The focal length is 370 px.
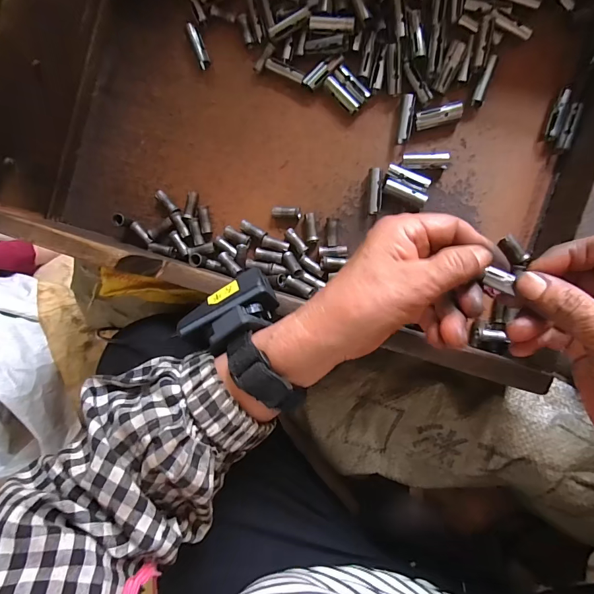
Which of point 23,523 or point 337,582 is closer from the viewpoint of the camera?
point 23,523

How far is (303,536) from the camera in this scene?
35.5cm

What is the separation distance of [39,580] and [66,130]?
34.8 cm

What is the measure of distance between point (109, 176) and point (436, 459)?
0.399 m

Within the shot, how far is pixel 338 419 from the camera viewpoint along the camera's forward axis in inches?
13.16

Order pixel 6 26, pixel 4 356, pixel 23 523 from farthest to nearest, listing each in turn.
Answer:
pixel 4 356
pixel 6 26
pixel 23 523

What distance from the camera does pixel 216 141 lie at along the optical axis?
0.343 metres

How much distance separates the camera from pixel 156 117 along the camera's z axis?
353 millimetres

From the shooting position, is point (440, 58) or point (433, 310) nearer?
point (433, 310)

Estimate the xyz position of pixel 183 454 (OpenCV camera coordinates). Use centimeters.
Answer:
(-6.9, 9.7, 22.9)

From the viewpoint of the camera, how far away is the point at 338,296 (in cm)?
22.0

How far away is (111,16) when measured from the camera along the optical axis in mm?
348

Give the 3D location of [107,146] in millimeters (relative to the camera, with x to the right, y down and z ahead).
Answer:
(-183, -146, 361)

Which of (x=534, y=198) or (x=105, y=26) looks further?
(x=105, y=26)

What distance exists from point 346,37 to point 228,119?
0.120m

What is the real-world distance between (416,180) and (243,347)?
19.8cm

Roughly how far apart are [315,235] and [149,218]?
0.534ft

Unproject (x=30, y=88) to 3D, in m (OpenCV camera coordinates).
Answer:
(-0.213, -0.167, 0.299)

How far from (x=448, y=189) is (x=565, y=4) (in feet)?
0.529

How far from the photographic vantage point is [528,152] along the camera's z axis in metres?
0.307

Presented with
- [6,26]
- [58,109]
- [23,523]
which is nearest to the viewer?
[23,523]

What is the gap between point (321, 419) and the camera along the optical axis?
0.336 m

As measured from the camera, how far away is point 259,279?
0.257 metres
